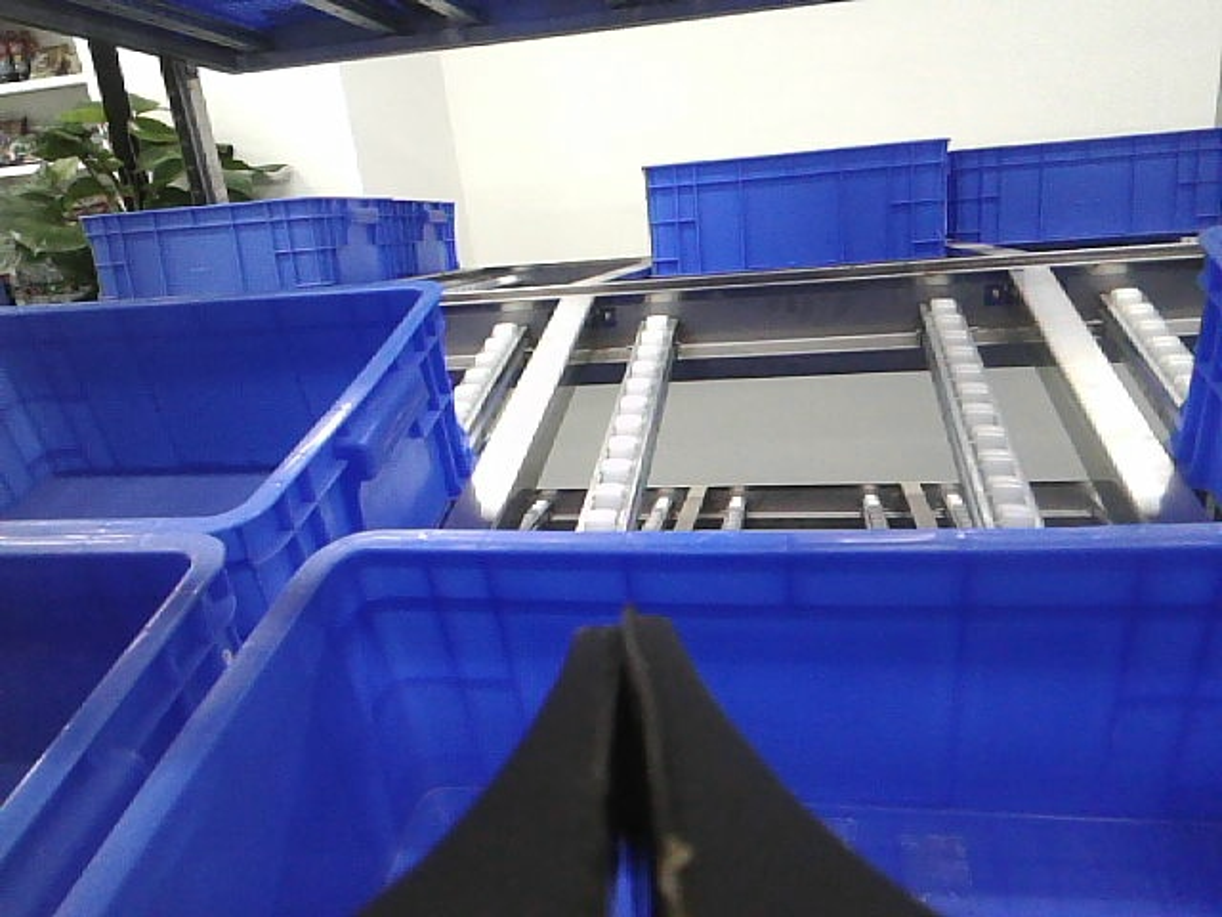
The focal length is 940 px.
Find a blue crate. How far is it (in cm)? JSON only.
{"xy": [863, 201], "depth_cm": 138.8}
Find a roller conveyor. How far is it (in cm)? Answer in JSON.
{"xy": [1072, 319], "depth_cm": 90.0}
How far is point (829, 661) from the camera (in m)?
0.418
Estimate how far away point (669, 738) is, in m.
0.085
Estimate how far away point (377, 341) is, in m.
0.756
